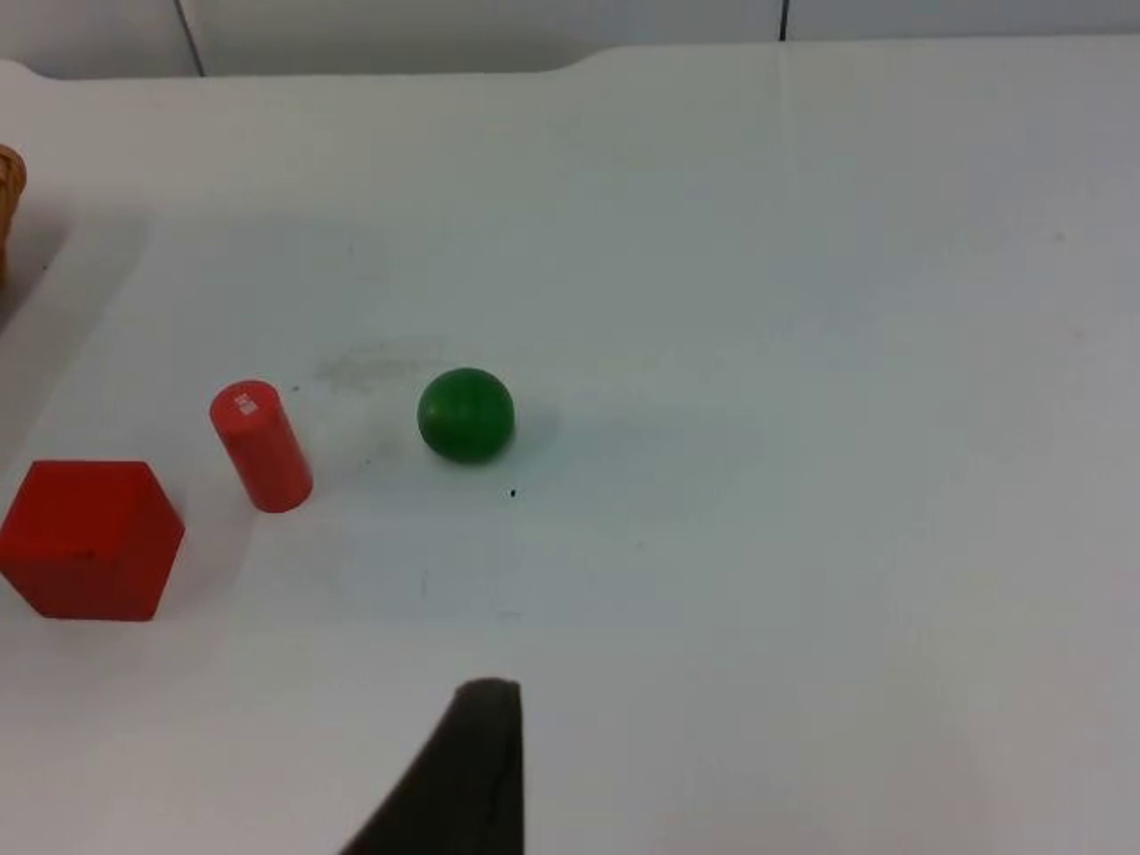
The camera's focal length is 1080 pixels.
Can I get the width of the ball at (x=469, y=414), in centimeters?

4.3 centimeters

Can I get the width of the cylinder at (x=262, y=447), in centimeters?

2.8 centimeters

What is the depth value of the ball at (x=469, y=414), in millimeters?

482 millimeters

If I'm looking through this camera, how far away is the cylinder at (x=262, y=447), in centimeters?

45.9 centimeters

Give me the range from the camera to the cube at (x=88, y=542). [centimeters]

42.7 centimeters

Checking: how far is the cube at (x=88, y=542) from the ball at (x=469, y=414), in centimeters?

16.2 centimeters

